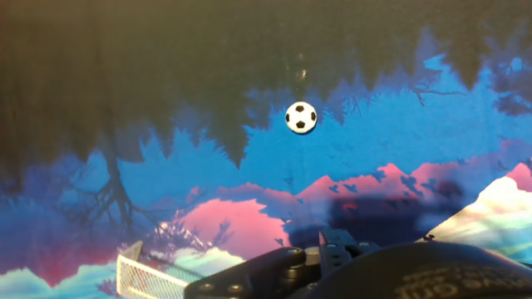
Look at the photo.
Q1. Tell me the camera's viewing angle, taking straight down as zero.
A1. 8 deg

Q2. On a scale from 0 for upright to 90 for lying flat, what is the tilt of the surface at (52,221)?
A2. 90 deg

